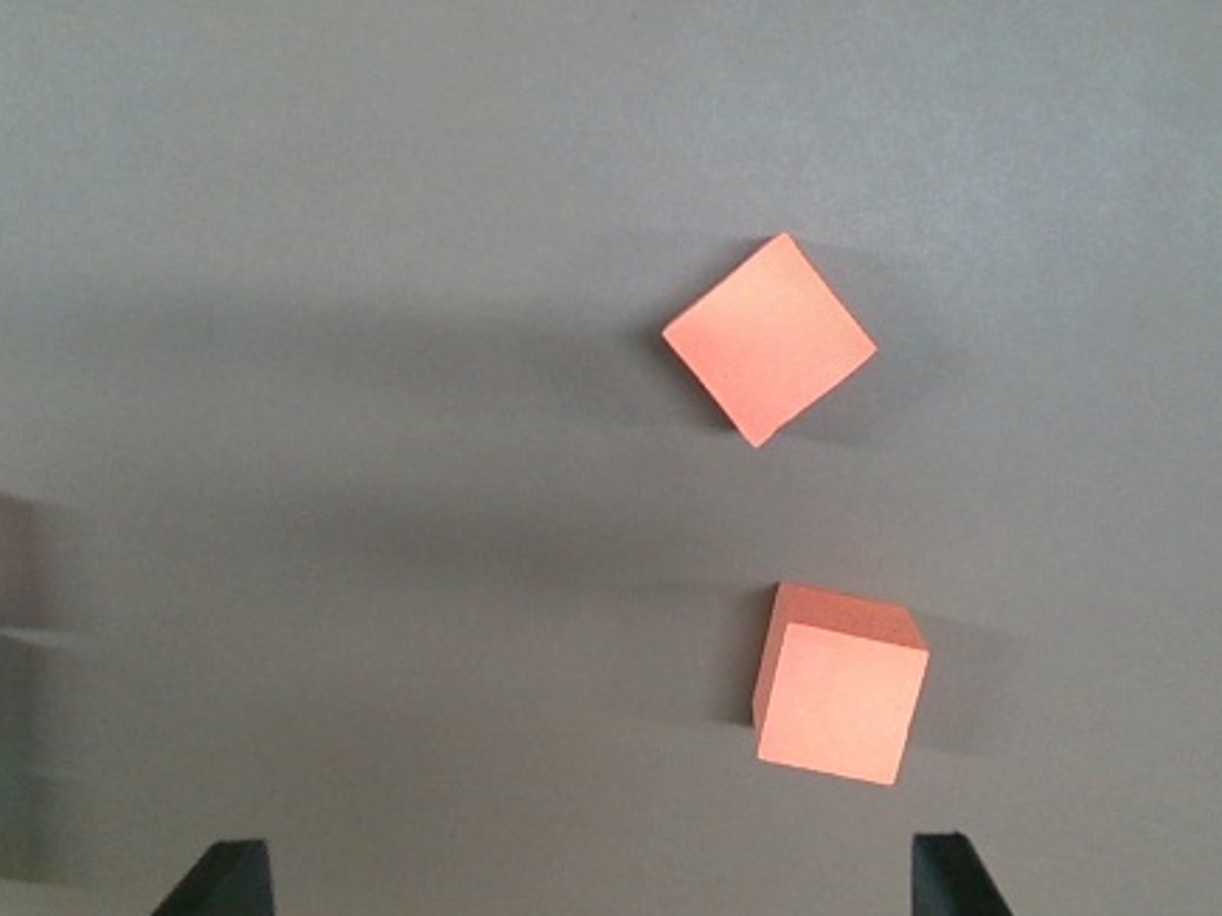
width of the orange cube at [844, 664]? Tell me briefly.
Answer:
It measures about 6.4 cm.
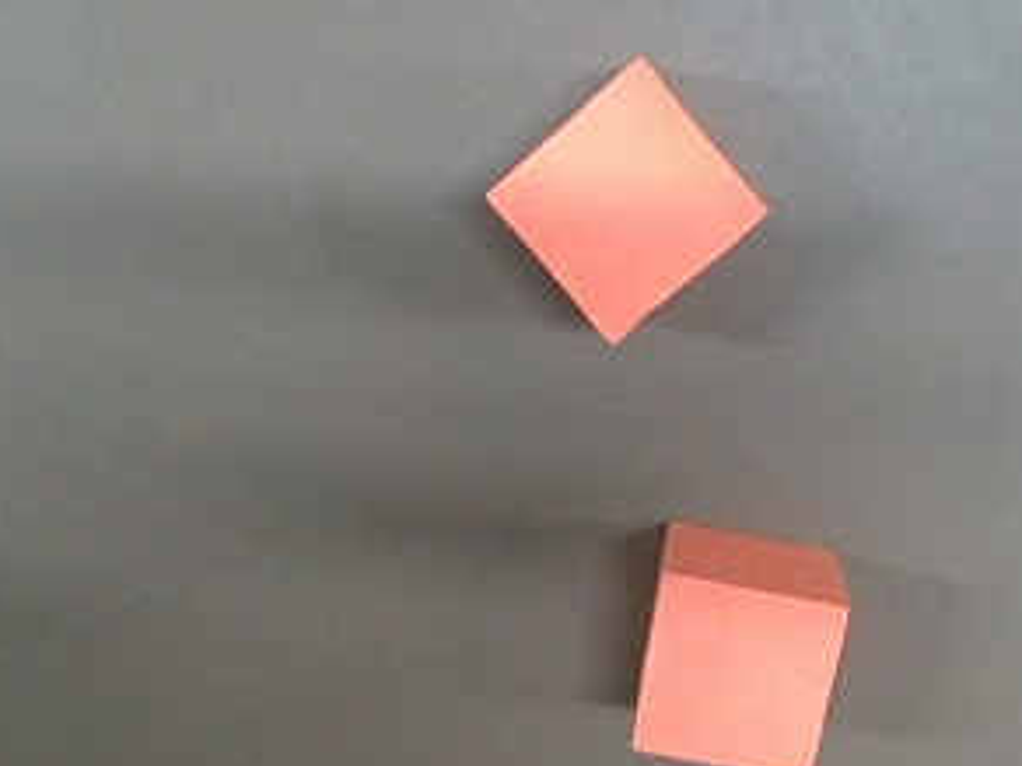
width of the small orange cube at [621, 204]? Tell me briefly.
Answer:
It measures about 6.1 cm.
